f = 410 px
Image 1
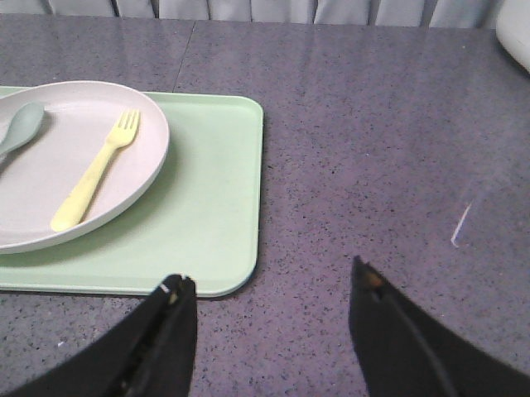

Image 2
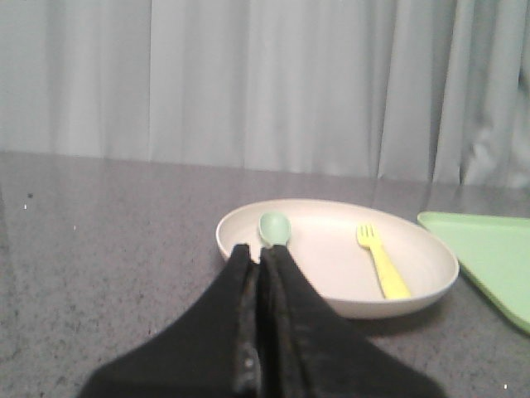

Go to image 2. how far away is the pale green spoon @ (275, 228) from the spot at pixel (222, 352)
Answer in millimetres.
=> About 377 mm.
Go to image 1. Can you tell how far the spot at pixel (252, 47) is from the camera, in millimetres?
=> About 597 mm.
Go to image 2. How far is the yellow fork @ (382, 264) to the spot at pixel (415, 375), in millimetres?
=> About 340 mm.
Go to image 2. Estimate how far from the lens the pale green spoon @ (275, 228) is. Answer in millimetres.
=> About 440 mm.
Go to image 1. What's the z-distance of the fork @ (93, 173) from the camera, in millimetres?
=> About 390 mm.
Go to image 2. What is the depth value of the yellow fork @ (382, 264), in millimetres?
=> About 387 mm.
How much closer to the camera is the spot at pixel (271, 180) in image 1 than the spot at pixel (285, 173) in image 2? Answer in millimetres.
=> 376 mm.
